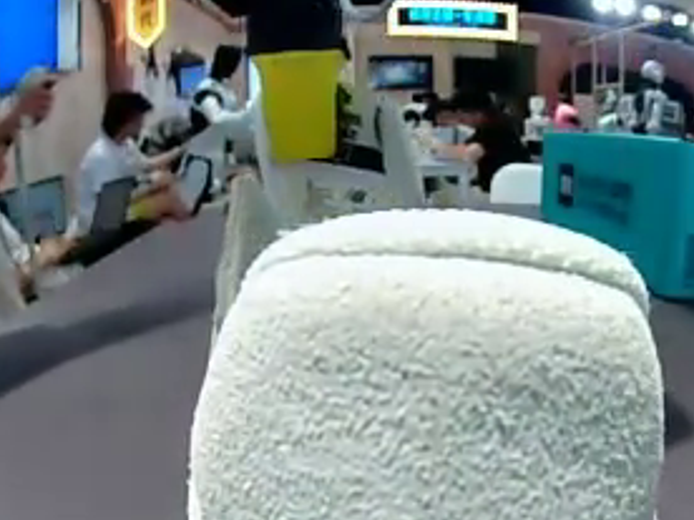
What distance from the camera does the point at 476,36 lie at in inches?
242.13

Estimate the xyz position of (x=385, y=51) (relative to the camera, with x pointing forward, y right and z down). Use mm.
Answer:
(6419, 417, -2706)

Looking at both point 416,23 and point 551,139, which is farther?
point 416,23

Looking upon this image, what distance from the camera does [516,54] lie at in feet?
20.032

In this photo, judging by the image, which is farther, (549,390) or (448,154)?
(448,154)

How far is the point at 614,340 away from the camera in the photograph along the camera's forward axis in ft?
0.209

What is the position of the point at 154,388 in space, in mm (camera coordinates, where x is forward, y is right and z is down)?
(296, -116, 70)

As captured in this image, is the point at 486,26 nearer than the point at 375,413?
No

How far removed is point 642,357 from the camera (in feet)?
0.208

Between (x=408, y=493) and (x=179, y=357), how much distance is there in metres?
0.307

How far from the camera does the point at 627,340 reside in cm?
6.4

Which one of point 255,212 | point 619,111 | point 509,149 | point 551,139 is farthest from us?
point 619,111

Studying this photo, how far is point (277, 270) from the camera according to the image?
7.4cm

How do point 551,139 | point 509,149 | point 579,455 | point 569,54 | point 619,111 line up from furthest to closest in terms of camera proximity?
point 569,54 → point 619,111 → point 509,149 → point 551,139 → point 579,455

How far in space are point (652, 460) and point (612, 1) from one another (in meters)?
7.489

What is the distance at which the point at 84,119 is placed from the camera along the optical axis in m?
3.669

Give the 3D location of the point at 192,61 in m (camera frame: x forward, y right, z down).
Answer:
(5.002, -1.566, -2.094)

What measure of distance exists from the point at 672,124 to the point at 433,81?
2964 millimetres

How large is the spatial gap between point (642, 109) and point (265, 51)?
5.052m

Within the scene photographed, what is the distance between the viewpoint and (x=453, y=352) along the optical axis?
62 millimetres

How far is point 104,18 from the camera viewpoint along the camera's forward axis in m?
3.938

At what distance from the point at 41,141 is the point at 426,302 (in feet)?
12.656
